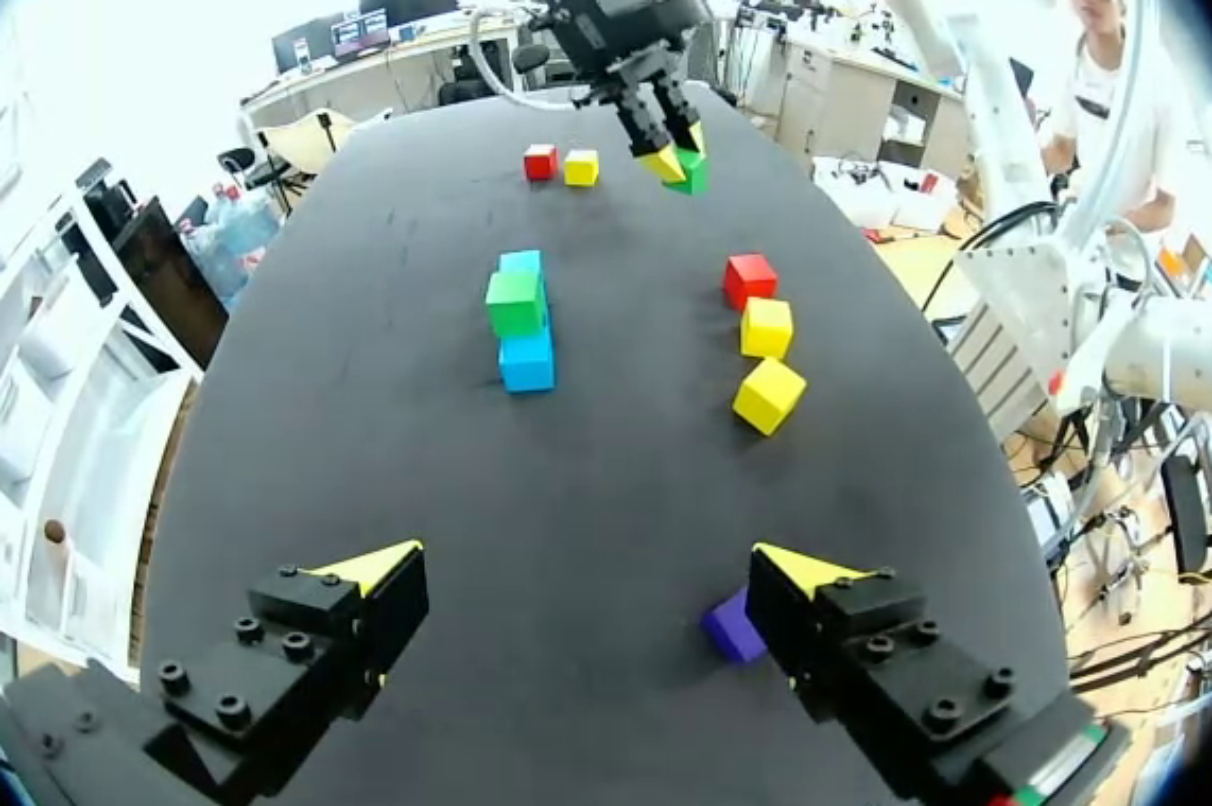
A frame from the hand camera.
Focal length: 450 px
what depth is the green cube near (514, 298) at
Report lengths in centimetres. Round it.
26 centimetres
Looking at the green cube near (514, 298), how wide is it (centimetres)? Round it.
3 centimetres
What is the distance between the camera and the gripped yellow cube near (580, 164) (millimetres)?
429 millimetres
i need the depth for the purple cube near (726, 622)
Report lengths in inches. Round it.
7 inches
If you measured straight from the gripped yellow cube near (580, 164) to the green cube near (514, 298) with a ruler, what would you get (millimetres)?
253 millimetres
